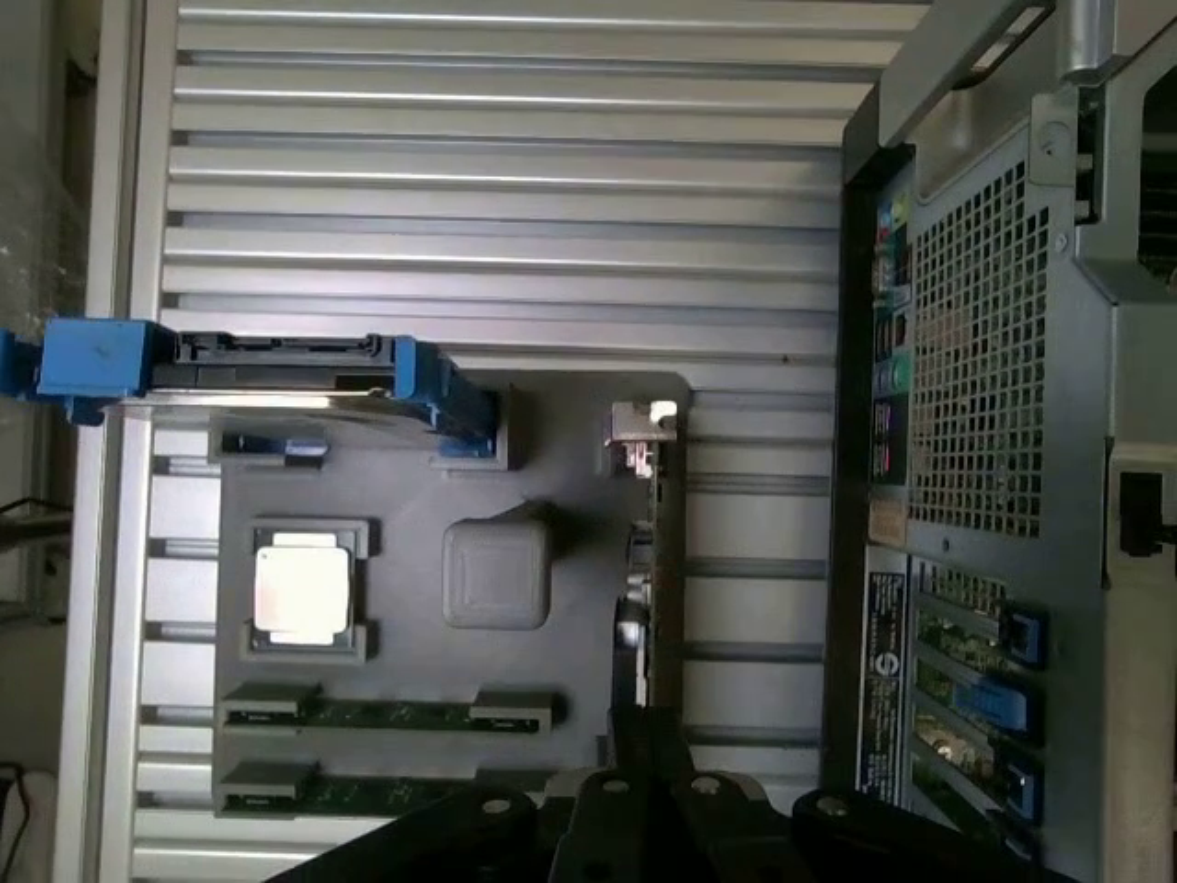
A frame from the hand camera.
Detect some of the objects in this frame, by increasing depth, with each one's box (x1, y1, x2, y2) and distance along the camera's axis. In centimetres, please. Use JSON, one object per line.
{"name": "green RAM module", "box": [219, 682, 554, 734], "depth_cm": 30.8}
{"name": "green RAM module", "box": [221, 774, 471, 819], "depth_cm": 31.8}
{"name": "gray parts tray", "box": [213, 373, 688, 782], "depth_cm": 33.2}

